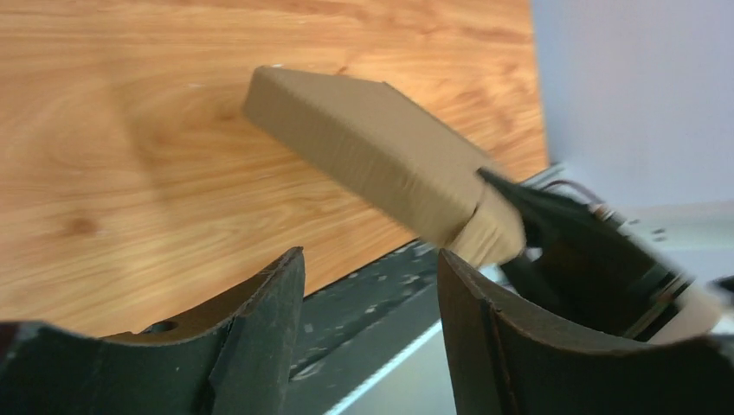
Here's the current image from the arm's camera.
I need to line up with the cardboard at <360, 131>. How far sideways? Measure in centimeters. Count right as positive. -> -0.5
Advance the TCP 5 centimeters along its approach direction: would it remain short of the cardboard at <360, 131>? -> Yep.
